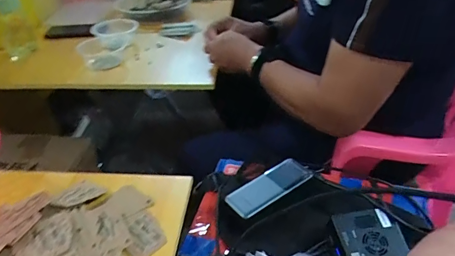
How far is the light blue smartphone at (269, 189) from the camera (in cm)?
54.1
